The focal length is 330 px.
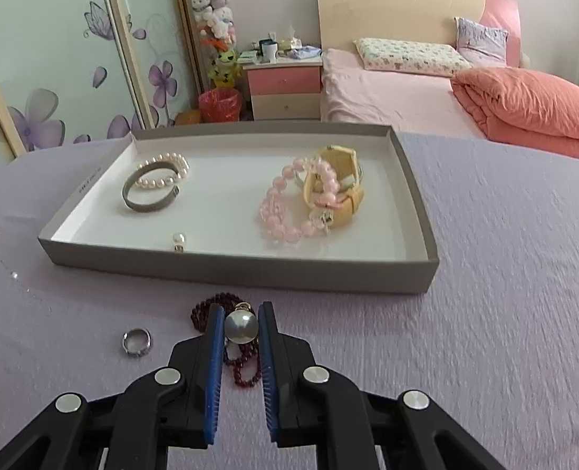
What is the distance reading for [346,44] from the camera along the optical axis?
1.842 meters

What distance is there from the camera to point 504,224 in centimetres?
27.0

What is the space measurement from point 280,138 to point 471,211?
22.6cm

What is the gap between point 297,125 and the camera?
36.0 centimetres

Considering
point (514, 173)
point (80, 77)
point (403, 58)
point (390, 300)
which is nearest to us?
point (390, 300)

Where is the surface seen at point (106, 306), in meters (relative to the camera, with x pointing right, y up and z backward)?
(-0.140, -0.057, -0.219)

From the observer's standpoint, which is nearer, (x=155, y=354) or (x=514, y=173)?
(x=155, y=354)

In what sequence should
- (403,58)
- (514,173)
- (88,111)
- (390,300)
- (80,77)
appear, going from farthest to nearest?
(403,58), (88,111), (80,77), (514,173), (390,300)

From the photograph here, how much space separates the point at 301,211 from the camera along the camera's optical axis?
0.949 ft

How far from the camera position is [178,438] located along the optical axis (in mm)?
58

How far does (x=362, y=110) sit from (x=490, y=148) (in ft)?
2.919

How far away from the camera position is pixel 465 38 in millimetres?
1591

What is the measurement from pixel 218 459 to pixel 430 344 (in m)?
0.147

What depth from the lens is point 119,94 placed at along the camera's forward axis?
1229 mm

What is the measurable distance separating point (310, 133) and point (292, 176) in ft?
0.300

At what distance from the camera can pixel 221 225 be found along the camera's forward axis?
0.280 metres

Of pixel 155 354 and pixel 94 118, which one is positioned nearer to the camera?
pixel 155 354

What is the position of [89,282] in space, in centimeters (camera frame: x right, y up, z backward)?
(-16.8, -4.1, -23.6)

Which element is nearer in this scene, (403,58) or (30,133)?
(30,133)

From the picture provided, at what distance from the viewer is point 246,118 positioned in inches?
81.54

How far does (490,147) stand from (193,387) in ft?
1.523

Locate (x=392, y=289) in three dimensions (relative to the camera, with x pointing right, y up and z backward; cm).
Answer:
(7.2, -3.8, -21.7)

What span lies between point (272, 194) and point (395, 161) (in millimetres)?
135
